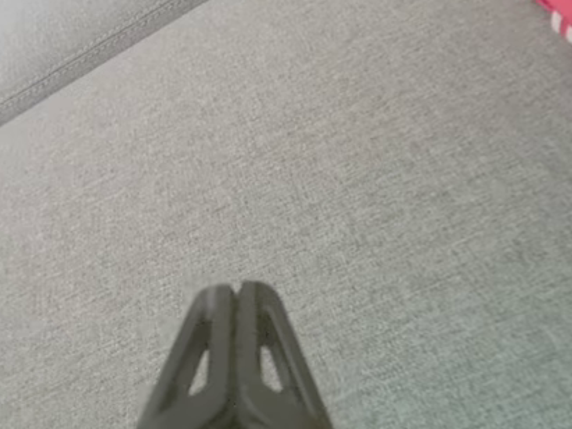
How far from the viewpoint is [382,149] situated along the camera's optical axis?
0.229m

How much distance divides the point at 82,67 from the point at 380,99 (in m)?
0.405

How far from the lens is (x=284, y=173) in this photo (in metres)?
0.241

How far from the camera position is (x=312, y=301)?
0.197 m

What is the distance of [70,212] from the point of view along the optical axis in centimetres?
28.6

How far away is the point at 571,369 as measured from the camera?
0.158 m

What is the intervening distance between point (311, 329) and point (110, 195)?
126mm

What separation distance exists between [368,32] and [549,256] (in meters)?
0.140

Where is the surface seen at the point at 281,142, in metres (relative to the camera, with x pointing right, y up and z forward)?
(-0.002, 0.026, 0.255)

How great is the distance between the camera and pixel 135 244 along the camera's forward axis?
249 millimetres

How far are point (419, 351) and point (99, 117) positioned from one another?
0.751ft

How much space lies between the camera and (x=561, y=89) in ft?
0.708

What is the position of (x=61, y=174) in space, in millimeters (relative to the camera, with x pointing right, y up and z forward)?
(-104, 18, 314)

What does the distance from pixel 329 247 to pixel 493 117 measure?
65 mm

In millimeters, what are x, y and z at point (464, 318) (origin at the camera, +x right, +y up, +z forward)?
(45, -26, 176)

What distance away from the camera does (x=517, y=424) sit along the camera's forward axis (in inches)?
6.08

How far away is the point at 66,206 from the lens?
0.952ft
